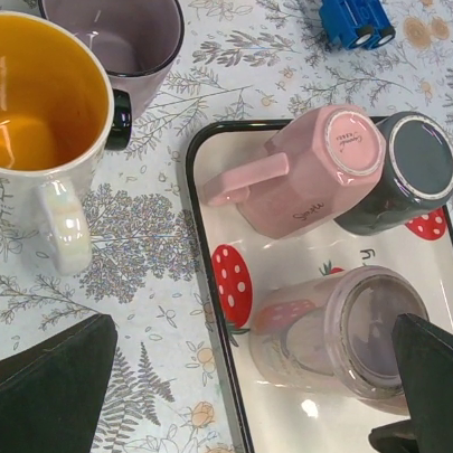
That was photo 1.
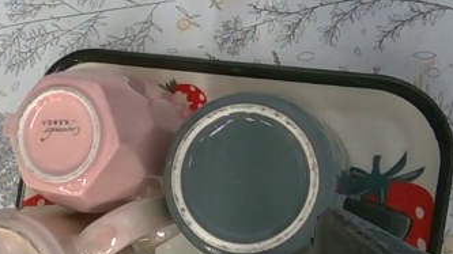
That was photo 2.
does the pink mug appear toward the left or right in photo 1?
Right.

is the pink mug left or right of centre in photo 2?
Left.

